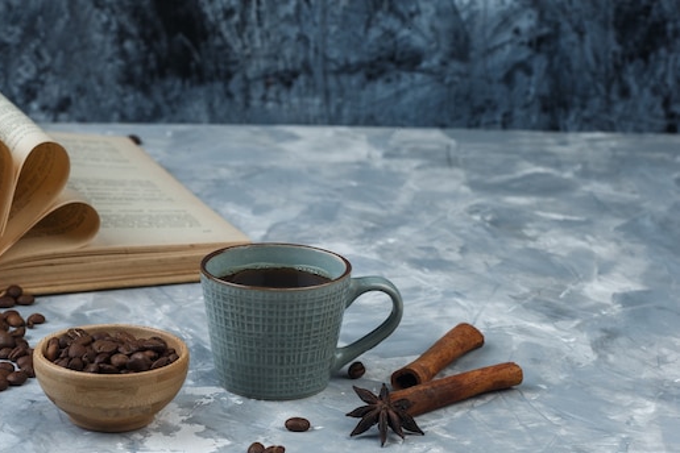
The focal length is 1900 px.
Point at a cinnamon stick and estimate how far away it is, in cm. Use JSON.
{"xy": [459, 387], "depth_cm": 100.0}
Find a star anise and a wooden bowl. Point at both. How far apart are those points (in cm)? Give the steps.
Star anise: pixel (382, 414), depth ≈ 96.0 cm
Wooden bowl: pixel (112, 389), depth ≈ 93.1 cm
Gap in the image plane ≈ 13.5 cm
Depth gap = 96.0 - 93.1 = 2.9 cm
Straight-line distance = √(gap in the image plane² + depth gap²) = √(13.5² + 2.9²) = 13.8 cm
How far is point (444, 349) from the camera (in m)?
1.058
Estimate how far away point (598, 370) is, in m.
1.061
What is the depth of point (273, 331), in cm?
98.3
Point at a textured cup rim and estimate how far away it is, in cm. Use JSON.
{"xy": [273, 245], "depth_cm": 103.1}
